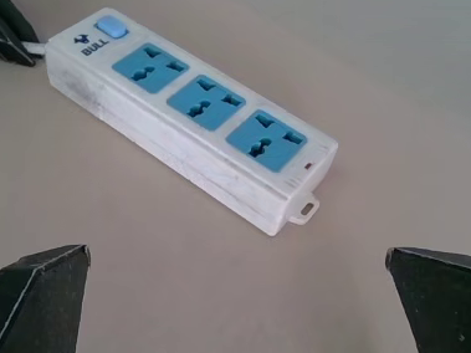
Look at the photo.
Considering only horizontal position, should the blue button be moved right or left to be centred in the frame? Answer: right
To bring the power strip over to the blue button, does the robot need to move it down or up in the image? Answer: up
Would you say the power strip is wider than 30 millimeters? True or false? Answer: true
